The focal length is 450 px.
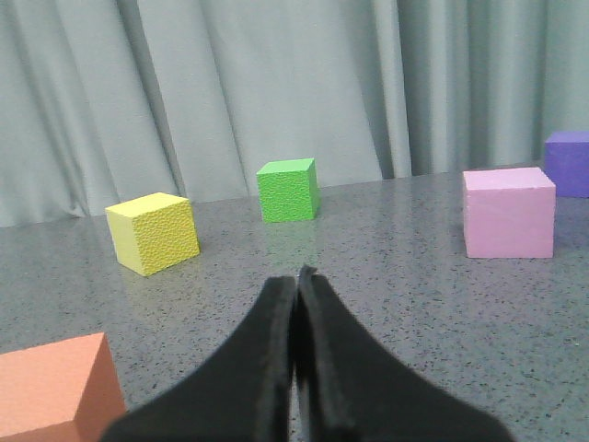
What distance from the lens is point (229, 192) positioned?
2.143 ft

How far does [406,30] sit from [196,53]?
0.28 metres

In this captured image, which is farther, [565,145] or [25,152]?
[25,152]

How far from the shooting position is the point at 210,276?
40.8cm

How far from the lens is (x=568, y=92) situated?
639mm

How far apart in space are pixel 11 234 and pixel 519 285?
62.7 centimetres

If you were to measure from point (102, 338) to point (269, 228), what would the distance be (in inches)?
11.92

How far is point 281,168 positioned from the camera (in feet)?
1.72

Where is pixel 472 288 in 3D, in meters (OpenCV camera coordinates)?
(0.129, 0.064, 0.330)

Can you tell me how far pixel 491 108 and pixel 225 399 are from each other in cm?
66.6

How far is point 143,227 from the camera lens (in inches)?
16.38

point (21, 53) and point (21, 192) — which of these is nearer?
point (21, 53)

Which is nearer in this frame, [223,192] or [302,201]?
[302,201]

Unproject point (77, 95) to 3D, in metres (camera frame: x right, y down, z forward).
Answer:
(-0.296, -0.143, 0.620)

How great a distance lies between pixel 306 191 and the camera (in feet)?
1.67

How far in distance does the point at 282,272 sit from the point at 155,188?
12.79 inches

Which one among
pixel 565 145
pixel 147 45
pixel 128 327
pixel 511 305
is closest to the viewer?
pixel 511 305

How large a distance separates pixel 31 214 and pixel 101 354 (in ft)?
1.80

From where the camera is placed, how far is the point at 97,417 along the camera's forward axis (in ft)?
0.61

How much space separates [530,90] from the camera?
637 millimetres

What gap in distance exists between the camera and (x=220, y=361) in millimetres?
75

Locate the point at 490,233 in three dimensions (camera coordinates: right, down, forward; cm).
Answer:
(15.7, 2.6, 36.4)

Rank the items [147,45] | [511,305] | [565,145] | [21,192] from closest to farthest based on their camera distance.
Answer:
[511,305]
[565,145]
[147,45]
[21,192]
